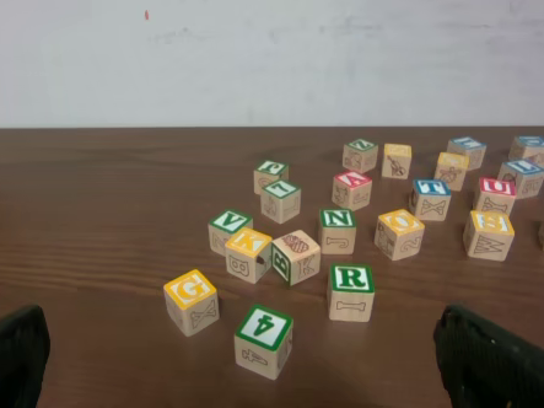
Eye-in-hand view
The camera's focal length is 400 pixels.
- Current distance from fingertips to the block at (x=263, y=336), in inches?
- about 6.8 inches
